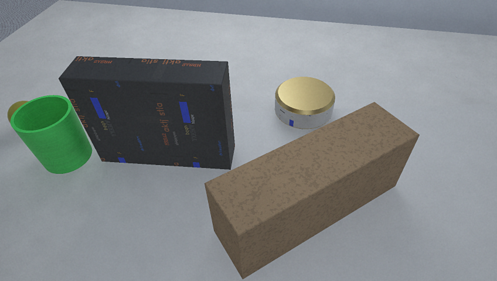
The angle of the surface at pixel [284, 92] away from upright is 90 deg.
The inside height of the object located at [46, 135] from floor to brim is 7.1 cm.
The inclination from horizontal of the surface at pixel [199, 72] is 0 deg.
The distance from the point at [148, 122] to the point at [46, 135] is 11.9 cm.
